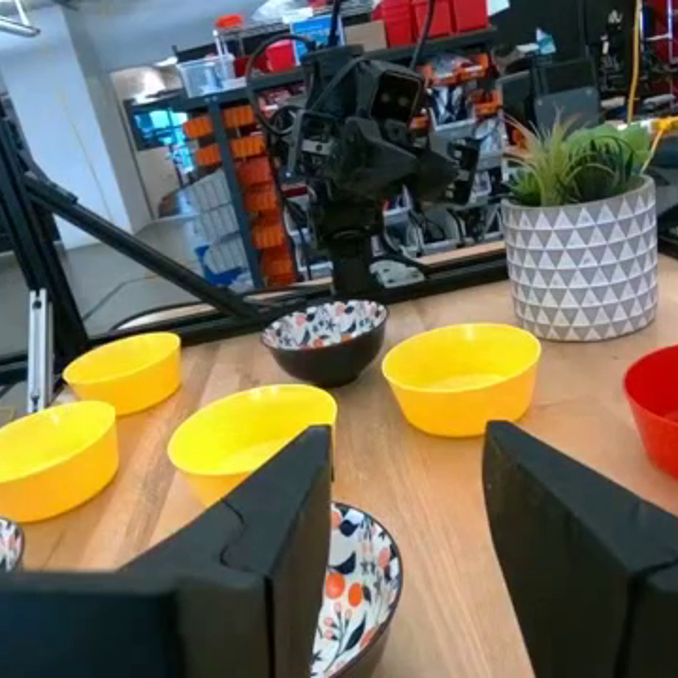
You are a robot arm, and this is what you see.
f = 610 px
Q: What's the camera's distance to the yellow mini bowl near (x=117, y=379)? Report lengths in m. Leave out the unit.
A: 0.576
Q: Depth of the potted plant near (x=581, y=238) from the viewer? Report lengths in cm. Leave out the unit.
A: 50.3
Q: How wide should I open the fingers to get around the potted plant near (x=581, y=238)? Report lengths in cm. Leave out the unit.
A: 12.2
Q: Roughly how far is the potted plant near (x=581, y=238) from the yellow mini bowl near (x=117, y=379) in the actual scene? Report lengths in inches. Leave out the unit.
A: 17.1
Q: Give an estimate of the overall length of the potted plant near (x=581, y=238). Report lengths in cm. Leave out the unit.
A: 18.0
